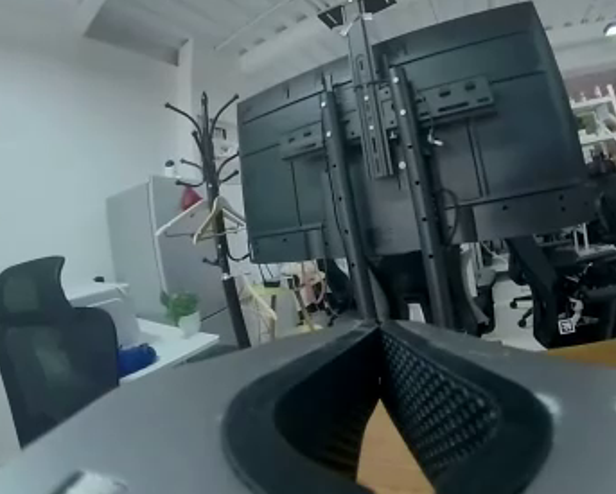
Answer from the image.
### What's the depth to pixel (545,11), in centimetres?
Around 146.6 cm.

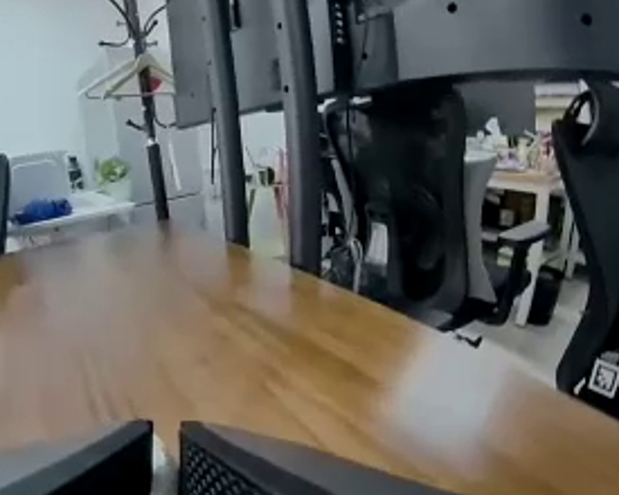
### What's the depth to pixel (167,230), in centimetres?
Around 78.2 cm.

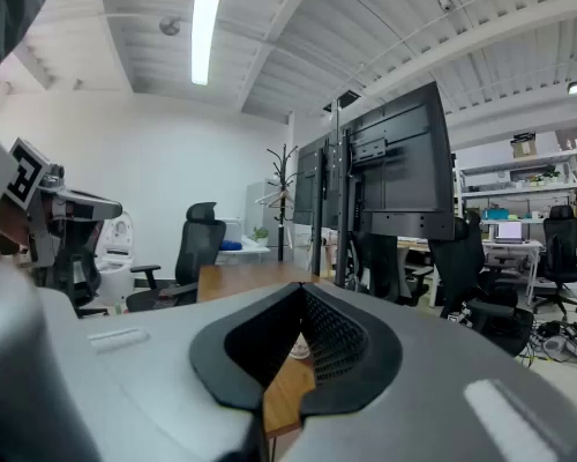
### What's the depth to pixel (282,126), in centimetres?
Around 276.7 cm.

